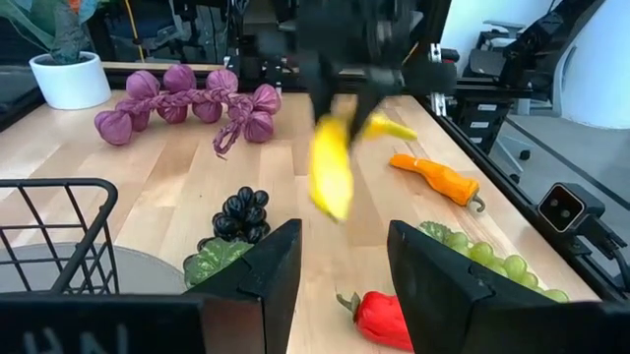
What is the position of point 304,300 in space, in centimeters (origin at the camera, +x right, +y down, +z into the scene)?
(-1.3, 11.2, 29.7)

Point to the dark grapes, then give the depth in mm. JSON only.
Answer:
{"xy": [239, 211], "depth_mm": 303}

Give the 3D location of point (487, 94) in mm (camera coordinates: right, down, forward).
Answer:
(449, -227, 836)

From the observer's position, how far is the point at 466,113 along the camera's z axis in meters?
0.853

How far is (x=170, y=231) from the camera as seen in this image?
358mm

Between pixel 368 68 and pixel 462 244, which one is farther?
pixel 462 244

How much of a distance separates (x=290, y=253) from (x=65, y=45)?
70.2cm

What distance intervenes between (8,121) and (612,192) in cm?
346.0

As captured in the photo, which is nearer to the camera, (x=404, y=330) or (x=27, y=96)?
(x=404, y=330)

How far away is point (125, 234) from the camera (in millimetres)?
349

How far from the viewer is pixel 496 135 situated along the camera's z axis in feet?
2.999

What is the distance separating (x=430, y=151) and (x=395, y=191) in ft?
0.511

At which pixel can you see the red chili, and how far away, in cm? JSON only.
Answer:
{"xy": [386, 317], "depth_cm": 25.2}

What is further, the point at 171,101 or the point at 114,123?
the point at 171,101

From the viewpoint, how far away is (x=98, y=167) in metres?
0.449

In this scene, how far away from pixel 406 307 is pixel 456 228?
342mm

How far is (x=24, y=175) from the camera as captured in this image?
1.381 feet

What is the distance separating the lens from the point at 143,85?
20.79 inches

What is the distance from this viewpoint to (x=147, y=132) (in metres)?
0.544
